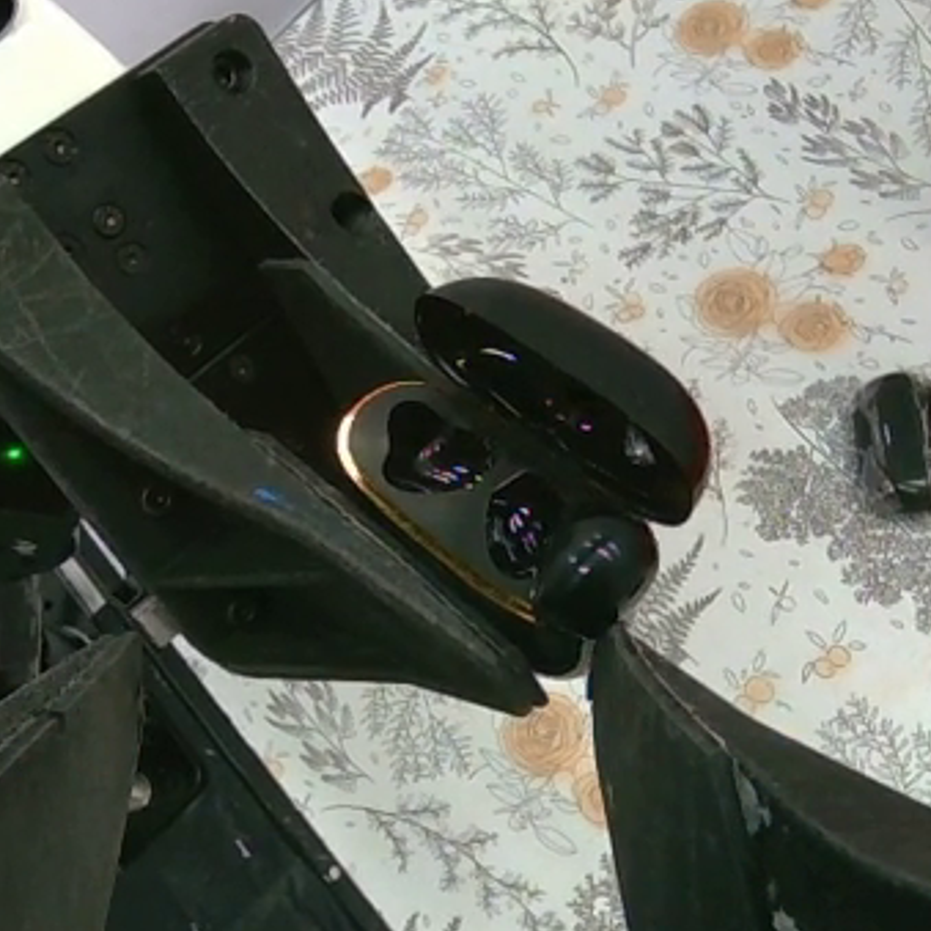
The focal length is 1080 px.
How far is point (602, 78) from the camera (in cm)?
62.5
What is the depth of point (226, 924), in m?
0.53
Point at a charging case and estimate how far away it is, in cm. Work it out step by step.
Position in the image: (553, 424)
Opposite edges: (440, 560), (611, 331)
Apparent size = sqrt((611 - 440)^2 + (560 - 331)^2) = 286 px
Real size: about 4.1 cm
Distance = focal length * real size / apparent size = 1080 * 4.1 / 286 = 15.5 cm
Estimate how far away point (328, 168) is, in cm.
19.3
